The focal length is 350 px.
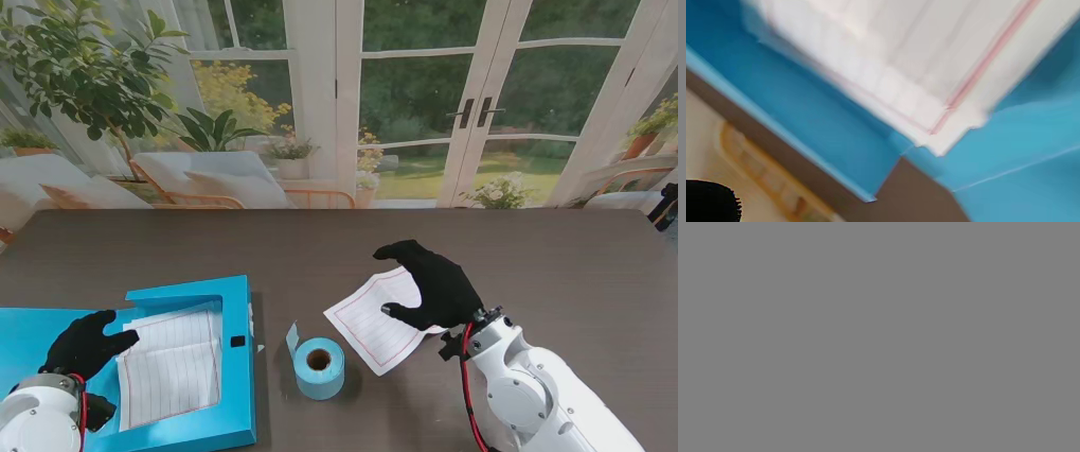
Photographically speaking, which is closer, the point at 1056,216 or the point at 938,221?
the point at 1056,216

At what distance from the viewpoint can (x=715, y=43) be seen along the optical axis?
24.9 cm

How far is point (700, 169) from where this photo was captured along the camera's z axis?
476mm

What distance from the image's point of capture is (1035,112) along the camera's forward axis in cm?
20.3

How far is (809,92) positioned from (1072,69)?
0.165 m

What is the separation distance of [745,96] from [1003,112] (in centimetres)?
16.8

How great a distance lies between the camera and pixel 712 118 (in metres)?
0.521

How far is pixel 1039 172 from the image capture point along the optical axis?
0.774 feet

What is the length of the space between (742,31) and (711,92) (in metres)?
0.257

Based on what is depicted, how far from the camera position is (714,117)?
524mm

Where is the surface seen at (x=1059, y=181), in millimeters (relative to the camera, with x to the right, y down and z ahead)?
(106, 44, 233)

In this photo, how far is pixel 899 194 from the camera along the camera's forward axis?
14.66 inches

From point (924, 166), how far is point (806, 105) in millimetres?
114

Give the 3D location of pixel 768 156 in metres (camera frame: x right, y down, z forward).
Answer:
(-0.187, 0.073, 0.546)

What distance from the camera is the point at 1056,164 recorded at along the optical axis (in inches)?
8.83

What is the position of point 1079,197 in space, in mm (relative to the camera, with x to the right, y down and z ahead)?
(119, 54, 236)

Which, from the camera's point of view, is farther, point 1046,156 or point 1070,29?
point 1046,156

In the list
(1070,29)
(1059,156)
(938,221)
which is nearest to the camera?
(1070,29)

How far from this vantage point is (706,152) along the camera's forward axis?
0.491m

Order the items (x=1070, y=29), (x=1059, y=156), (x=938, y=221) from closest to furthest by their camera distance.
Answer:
(x=1070, y=29)
(x=1059, y=156)
(x=938, y=221)

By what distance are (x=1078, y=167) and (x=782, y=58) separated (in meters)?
0.206

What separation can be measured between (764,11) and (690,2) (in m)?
0.058

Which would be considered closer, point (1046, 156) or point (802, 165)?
point (1046, 156)
